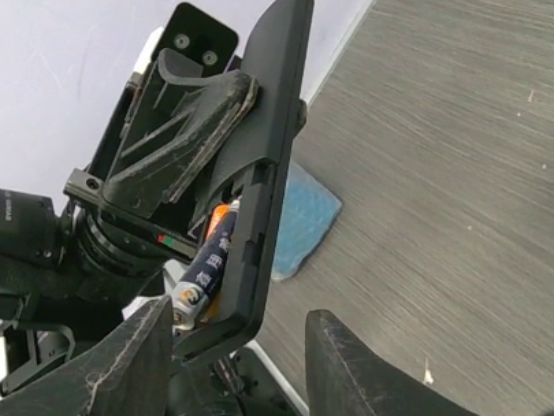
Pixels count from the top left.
Taking depth into account, the spot at pixel (498, 268) and the remote control near (274, 127) are thirty-four centimetres apart.
The camera sees the spot at pixel (450, 107) at a depth of fifty-six centimetres.
The z-distance from the camera to the remote control near (274, 127) is nineteen centimetres.
The distance between the lens and the spot at pixel (431, 78) is fifty-eight centimetres.
